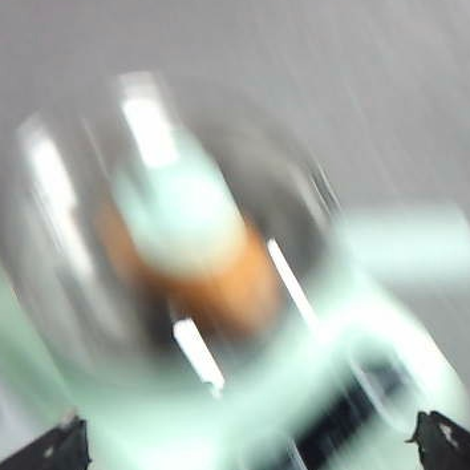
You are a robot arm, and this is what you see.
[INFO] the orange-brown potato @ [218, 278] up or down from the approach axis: down
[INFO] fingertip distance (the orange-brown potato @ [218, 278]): 16.2 cm
